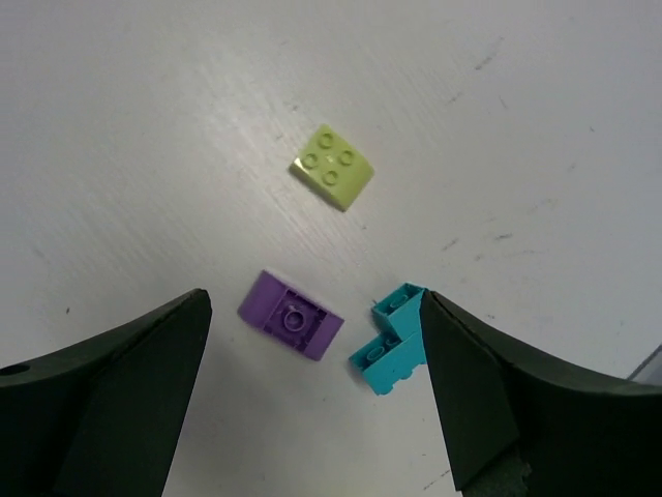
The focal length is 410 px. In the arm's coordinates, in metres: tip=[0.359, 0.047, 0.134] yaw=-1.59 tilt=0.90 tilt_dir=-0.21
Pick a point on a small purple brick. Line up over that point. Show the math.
Small purple brick: at (274, 308)
Going straight down, the gripper lands at: (283, 280)
Gap right in the image ~ -0.006 m
Gap up in the image ~ -0.016 m
Image right, in the arm's axes = (cos(yaw), sin(yaw)) = (cos(-1.59), sin(-1.59)) = (-0.019, -1.000)
Image up, in the arm's axes = (-sin(yaw), cos(yaw)) = (1.000, -0.019)
Move = gap right * image right + gap up * image up = -0.006 * (-0.019, -1.000) + (-0.016) * (1.000, -0.019) = (-0.016, 0.006) m
Goal = tip + move = (0.359, 0.047) + (-0.016, 0.006) = (0.343, 0.053) m
Distance to move = sqrt((-0.016)**2 + 0.006**2) = 0.017 m
Lined up before moving (within 0.02 m)? 0.017 < 0.02, so yes
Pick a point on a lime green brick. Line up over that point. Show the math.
Lime green brick: at (329, 165)
Going straight down, the gripper lands at: (283, 280)
Gap right in the image ~ 0.028 m
Gap up in the image ~ 0.072 m
Image right, in the arm's axes = (cos(yaw), sin(yaw)) = (cos(-1.59), sin(-1.59)) = (-0.019, -1.000)
Image up, in the arm's axes = (-sin(yaw), cos(yaw)) = (1.000, -0.019)
Move = gap right * image right + gap up * image up = 0.028 * (-0.019, -1.000) + 0.072 * (1.000, -0.019) = (0.071, -0.029) m
Goal = tip + move = (0.359, 0.047) + (0.071, -0.029) = (0.430, 0.018) m
Distance to move = sqrt(0.071**2 + (-0.029)**2) = 0.077 m
Lined up before moving (within 0.02 m)? 0.077 >= 0.02, so no
